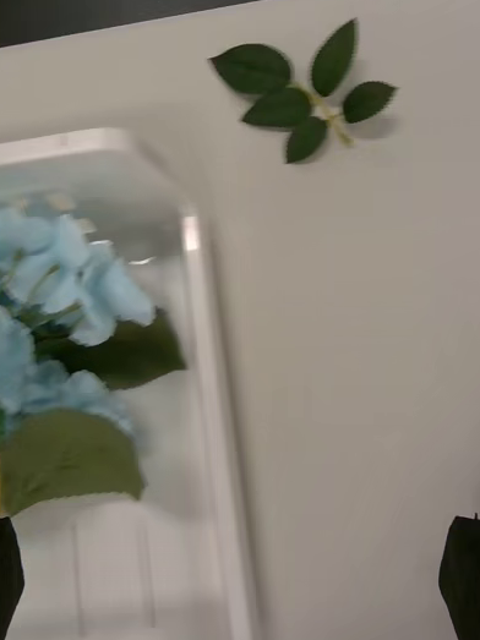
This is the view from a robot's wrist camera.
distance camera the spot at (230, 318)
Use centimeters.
about 37.2 cm
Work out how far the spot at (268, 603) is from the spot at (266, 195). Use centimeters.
about 30.2 cm
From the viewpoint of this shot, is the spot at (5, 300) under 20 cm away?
no
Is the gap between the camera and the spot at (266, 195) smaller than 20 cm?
no
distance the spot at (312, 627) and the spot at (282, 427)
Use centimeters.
about 13.6 cm
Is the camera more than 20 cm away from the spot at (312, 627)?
yes
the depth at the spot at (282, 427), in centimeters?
about 35.9 cm
